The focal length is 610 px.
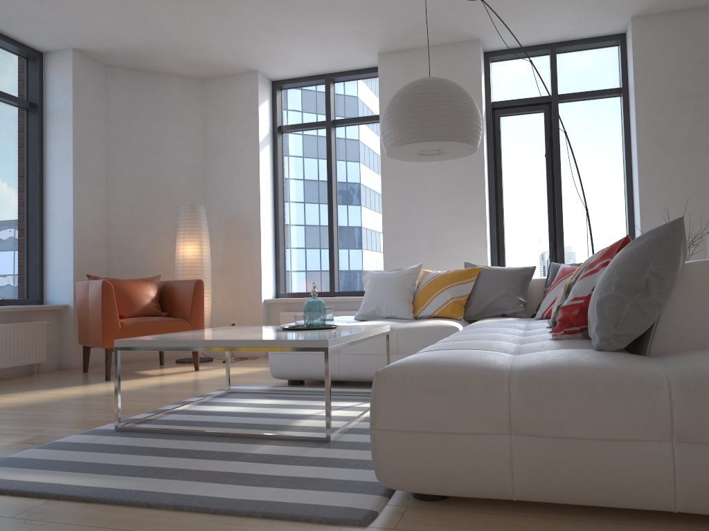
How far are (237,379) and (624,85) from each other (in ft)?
14.3

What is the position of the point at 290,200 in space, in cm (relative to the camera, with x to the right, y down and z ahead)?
(-71, -72, 679)

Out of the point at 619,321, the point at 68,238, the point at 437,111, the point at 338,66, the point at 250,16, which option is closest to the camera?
the point at 619,321

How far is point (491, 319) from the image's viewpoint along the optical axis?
4.09 m

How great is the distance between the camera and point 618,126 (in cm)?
582

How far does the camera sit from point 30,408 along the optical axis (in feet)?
12.0

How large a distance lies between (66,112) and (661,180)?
540cm

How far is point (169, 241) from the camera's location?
20.9 feet

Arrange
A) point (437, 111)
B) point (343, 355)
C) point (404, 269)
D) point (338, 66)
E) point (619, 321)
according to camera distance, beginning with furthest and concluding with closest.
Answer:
point (338, 66) → point (404, 269) → point (343, 355) → point (437, 111) → point (619, 321)

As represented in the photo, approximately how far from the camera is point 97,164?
19.7 ft

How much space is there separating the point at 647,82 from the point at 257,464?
15.8ft

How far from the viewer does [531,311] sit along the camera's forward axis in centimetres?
459

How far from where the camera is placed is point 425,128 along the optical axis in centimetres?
336

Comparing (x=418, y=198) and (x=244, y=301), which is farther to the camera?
(x=244, y=301)

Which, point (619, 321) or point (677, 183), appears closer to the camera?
point (619, 321)

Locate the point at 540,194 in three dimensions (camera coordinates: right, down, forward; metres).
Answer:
(1.82, -0.69, 6.01)

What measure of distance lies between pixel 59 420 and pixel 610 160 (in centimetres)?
509

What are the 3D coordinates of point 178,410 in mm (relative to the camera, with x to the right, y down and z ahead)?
(-975, 802, 3396)

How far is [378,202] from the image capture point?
6.49 meters

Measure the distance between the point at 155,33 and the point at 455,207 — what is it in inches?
123

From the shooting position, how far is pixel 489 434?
68.5 inches

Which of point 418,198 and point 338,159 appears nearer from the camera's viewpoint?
point 418,198

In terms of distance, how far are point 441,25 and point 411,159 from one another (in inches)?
88.3
